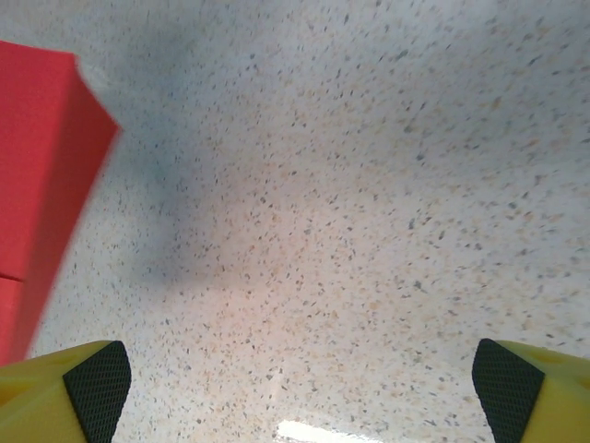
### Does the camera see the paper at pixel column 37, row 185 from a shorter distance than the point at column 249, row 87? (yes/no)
yes

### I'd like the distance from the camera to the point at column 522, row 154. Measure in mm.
about 170 mm

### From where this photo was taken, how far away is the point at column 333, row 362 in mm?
about 207 mm

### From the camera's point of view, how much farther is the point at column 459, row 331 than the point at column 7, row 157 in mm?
about 28 mm

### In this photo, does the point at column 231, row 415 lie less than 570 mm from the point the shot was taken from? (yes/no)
yes

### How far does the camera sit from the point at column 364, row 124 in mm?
about 211 mm

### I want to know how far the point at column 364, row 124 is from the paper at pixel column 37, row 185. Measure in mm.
about 166 mm

